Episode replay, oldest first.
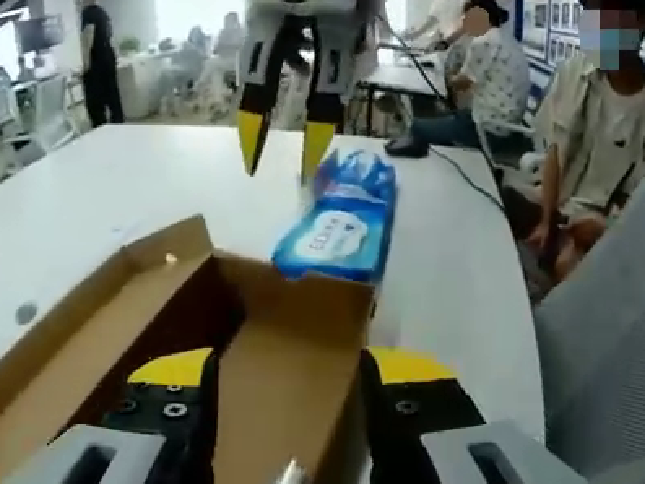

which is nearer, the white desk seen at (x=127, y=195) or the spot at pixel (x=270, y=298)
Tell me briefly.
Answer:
The spot at pixel (x=270, y=298), it seems.
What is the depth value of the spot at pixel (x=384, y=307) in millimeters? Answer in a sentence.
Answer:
It's about 375 mm away.
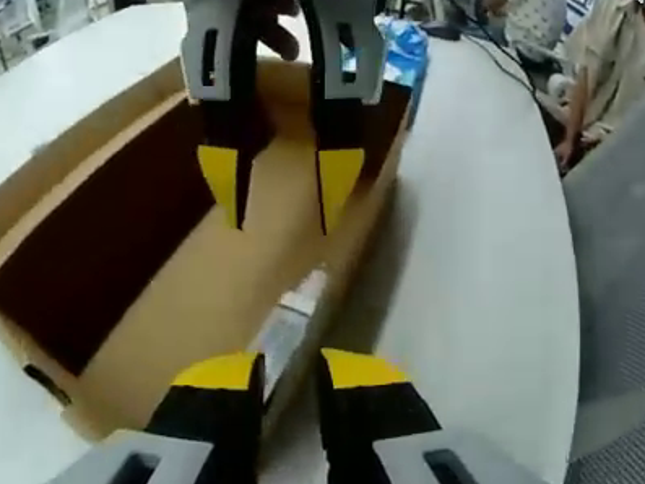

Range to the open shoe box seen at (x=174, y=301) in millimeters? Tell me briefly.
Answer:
Looks like 217 mm.
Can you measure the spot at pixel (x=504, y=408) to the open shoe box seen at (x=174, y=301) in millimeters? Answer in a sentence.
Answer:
My estimate is 232 mm.
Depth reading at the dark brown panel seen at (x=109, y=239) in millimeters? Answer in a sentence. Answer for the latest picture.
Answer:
The camera is 196 mm from the dark brown panel seen at (x=109, y=239).
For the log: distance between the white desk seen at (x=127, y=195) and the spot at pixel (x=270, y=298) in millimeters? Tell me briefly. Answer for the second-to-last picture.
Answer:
Somewhere around 426 mm.
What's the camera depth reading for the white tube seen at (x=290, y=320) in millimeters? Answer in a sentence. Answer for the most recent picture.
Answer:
It's 182 mm away.
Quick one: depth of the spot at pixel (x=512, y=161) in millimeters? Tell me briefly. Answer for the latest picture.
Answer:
Somewhere near 340 mm.
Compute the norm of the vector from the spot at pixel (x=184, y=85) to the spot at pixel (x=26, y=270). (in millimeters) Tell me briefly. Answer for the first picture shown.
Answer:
Straight line: 3927 mm.
